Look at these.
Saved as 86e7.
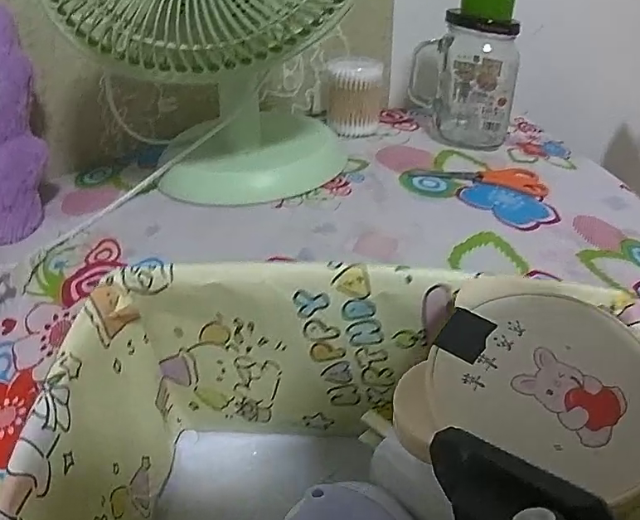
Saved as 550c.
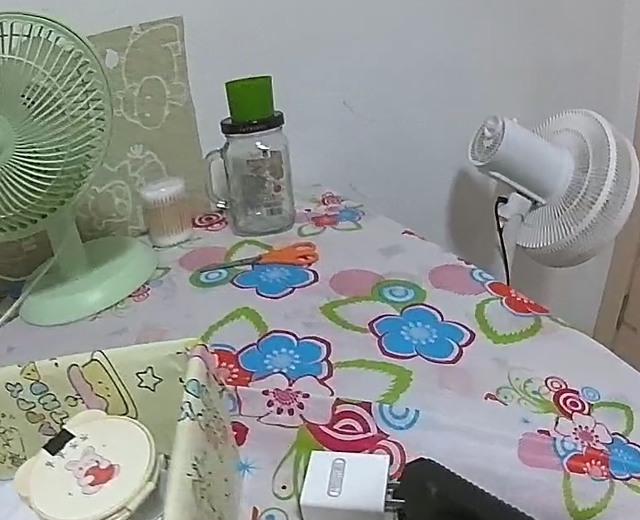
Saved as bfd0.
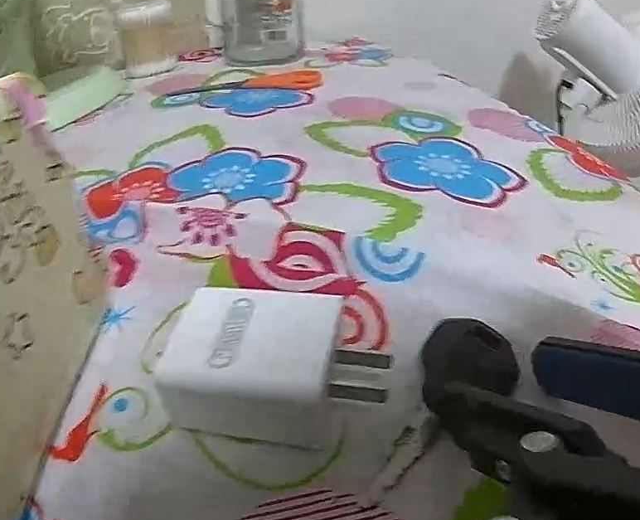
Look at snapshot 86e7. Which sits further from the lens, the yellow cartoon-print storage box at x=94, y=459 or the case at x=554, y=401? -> the yellow cartoon-print storage box
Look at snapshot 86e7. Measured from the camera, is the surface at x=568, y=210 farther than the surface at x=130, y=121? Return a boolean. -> false
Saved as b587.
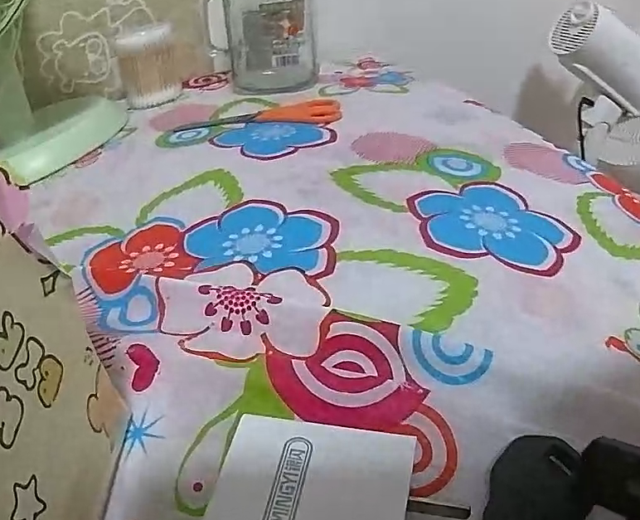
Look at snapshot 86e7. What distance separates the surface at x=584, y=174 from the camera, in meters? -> approximately 0.481 m
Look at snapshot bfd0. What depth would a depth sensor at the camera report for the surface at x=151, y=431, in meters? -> approximately 0.138 m
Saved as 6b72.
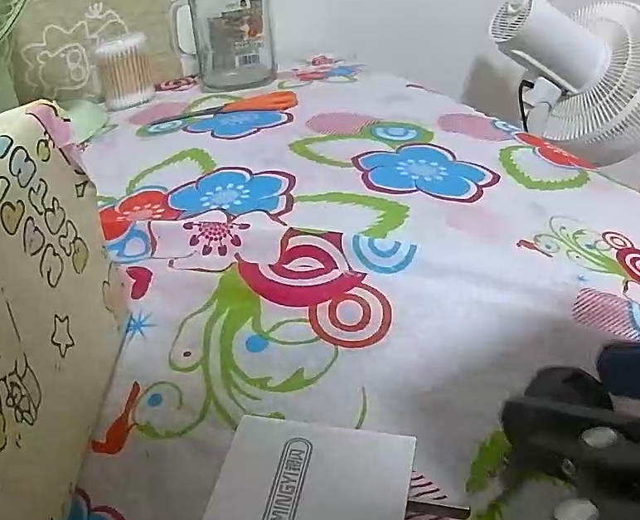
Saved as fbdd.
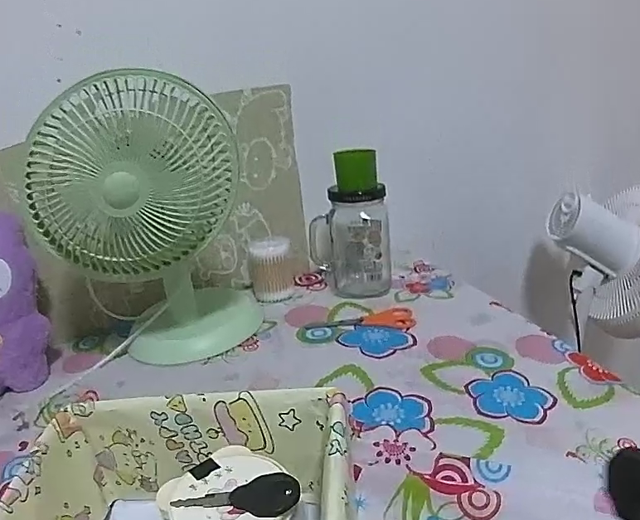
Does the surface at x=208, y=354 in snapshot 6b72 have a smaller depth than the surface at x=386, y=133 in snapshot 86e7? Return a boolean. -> true
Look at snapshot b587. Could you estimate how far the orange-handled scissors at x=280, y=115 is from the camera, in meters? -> approximately 0.378 m
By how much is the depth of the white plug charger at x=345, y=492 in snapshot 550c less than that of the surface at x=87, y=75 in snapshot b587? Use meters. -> 0.237 m
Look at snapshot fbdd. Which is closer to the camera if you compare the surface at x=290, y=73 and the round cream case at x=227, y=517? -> the round cream case at x=227, y=517
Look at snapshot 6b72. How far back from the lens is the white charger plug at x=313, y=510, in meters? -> approximately 0.100 m
